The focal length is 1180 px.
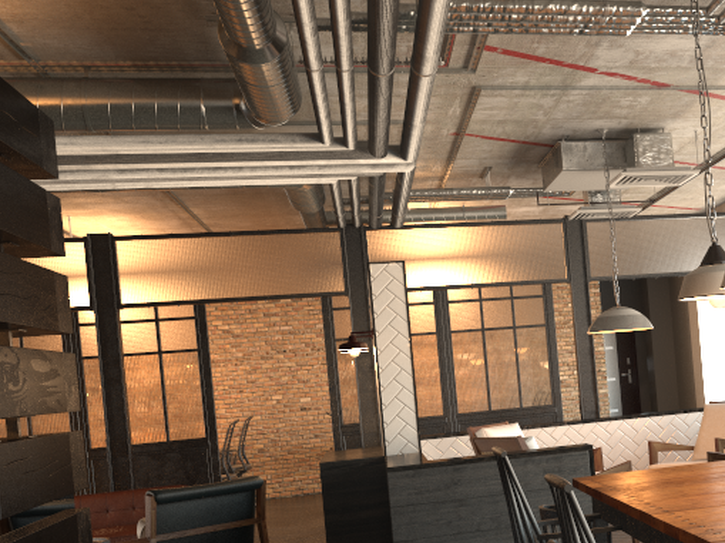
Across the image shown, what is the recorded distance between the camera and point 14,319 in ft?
19.2

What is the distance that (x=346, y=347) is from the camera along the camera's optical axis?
8.63m

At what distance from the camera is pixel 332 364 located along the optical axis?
40.8ft

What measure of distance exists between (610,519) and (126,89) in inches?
144

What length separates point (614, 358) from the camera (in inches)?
735

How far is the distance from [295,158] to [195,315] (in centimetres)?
482

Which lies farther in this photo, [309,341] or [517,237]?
[309,341]

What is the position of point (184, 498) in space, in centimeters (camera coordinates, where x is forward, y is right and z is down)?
(796, -101, 137)

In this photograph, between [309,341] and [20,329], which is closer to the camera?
[20,329]

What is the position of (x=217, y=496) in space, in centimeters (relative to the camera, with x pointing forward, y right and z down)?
(816, -85, 141)

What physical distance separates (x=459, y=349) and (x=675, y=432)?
2.67 m

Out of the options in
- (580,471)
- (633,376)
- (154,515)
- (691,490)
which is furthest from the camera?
(633,376)

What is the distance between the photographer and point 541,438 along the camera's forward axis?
34.8 feet

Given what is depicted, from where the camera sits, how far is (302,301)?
640 inches

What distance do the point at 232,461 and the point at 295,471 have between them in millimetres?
718

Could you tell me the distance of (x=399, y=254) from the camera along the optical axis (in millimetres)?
11510

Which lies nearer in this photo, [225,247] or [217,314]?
[225,247]

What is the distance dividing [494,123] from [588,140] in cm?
104

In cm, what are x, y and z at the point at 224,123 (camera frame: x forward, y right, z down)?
(721, -68, -78)

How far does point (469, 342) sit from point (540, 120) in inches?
161

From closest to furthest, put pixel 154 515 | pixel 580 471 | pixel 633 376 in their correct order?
pixel 580 471
pixel 154 515
pixel 633 376

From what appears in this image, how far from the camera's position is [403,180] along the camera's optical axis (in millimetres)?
8832

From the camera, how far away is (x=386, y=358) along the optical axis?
8.39 metres
